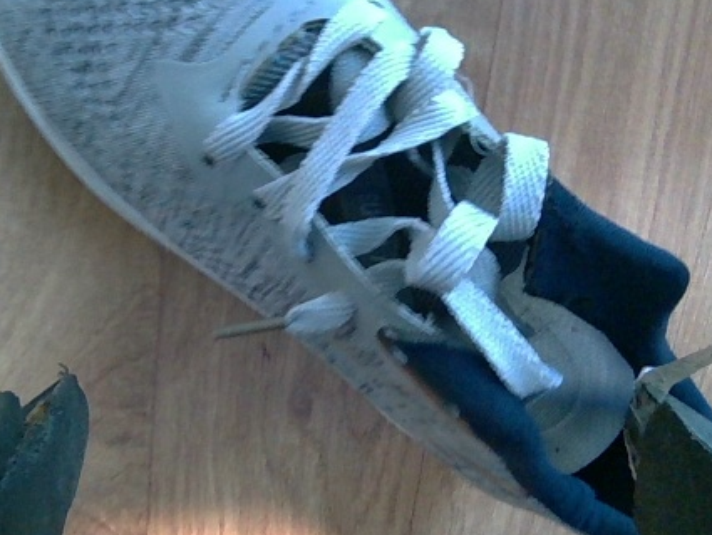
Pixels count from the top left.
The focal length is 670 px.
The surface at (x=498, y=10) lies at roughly 233 millimetres from the camera.
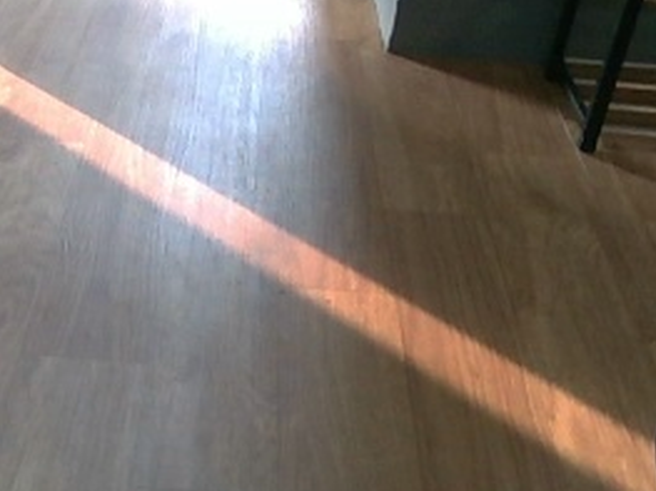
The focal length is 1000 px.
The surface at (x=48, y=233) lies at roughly 908 millimetres from the camera.
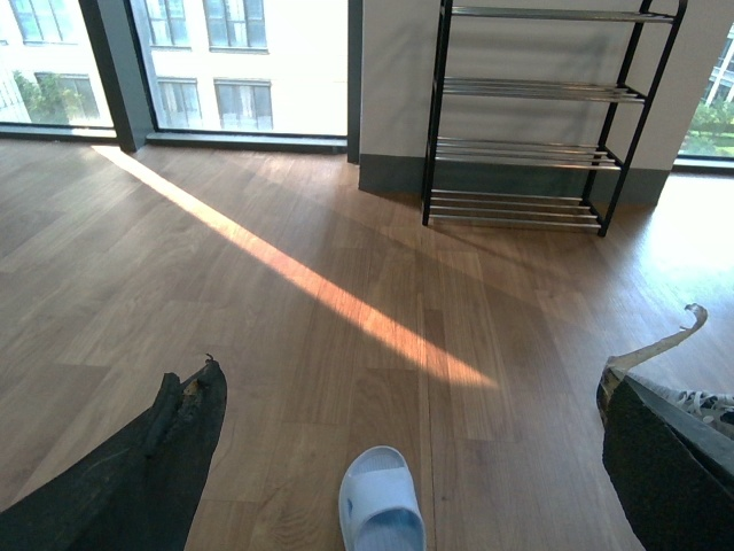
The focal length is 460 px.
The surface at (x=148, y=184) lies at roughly 1425 millimetres from the camera.
